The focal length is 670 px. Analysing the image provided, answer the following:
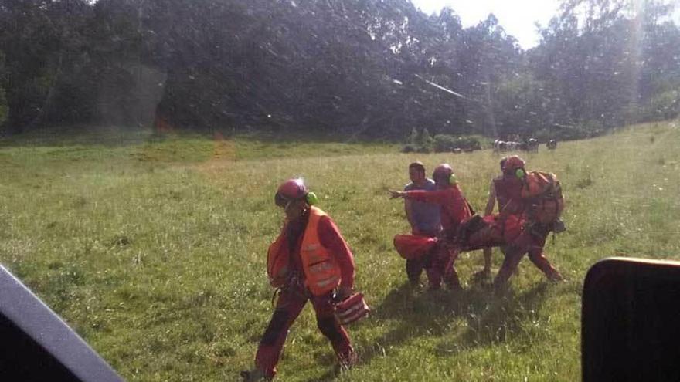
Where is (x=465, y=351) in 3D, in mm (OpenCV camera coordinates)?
(960, 1228, 5156)

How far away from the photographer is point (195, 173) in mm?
21750

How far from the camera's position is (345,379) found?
15.8 ft

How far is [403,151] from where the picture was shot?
36906mm

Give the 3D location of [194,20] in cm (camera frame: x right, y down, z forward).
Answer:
(-1172, -1374, 5428)

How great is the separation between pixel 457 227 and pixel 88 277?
4434 mm

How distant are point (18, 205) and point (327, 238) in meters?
11.3

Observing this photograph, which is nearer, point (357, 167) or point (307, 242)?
point (307, 242)

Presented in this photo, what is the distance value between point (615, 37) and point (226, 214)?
38395 millimetres

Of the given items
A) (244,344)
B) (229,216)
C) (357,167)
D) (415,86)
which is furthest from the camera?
(415,86)

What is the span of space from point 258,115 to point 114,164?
77.6 feet

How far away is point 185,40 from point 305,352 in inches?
2028

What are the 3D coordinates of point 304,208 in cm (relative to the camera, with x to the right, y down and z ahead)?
(-27, 14, 514)

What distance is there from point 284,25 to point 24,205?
44.8m

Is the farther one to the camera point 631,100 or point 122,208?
point 631,100

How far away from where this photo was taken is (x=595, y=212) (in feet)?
35.6

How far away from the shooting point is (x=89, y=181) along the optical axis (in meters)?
20.0

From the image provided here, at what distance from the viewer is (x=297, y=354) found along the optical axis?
5727mm

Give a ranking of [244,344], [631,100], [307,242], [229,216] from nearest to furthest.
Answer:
[307,242] < [244,344] < [229,216] < [631,100]

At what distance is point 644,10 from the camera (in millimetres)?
39906

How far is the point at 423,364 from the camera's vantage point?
196 inches

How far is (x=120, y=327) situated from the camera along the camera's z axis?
21.7ft

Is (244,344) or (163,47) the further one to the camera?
(163,47)
